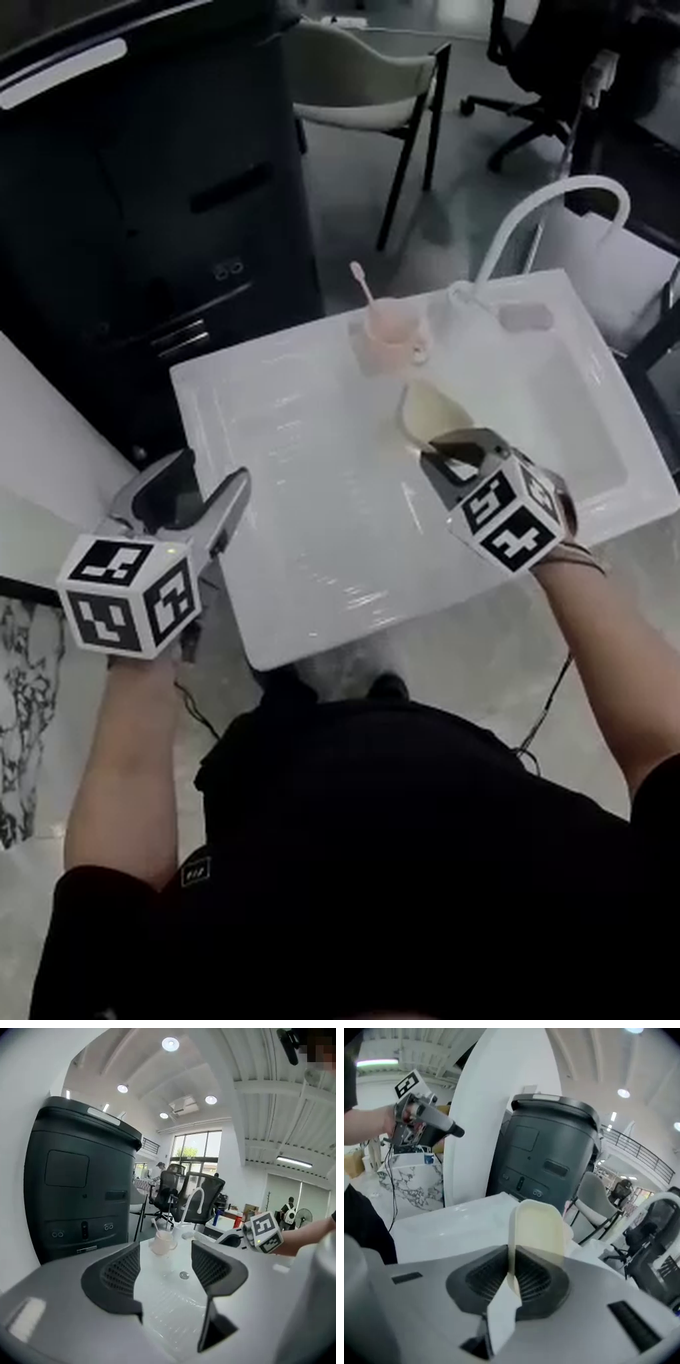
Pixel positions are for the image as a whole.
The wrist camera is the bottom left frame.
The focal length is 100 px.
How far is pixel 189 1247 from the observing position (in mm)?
554

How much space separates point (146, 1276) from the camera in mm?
300

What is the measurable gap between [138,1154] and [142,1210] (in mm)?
5551

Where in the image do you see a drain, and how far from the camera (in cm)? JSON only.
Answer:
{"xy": [184, 1275], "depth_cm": 35.8}

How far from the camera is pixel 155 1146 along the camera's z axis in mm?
6611

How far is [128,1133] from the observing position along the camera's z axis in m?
0.355

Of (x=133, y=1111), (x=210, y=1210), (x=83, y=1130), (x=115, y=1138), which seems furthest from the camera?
(x=133, y=1111)

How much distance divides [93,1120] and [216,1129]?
20.886 ft

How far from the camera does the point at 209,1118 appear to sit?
13.902 ft

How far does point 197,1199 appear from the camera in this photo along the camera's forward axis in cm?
113.2

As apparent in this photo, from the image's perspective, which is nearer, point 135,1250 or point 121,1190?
point 135,1250

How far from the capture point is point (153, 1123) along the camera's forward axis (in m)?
5.761

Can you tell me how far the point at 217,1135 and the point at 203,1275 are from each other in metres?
6.511

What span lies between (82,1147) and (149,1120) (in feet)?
23.237

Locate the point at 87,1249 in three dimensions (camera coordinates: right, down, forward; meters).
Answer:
(-0.376, 0.250, 0.351)

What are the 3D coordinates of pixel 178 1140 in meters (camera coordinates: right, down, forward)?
(0.708, -3.848, 6.302)

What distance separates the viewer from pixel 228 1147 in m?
4.249

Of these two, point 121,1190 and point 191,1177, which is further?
point 191,1177
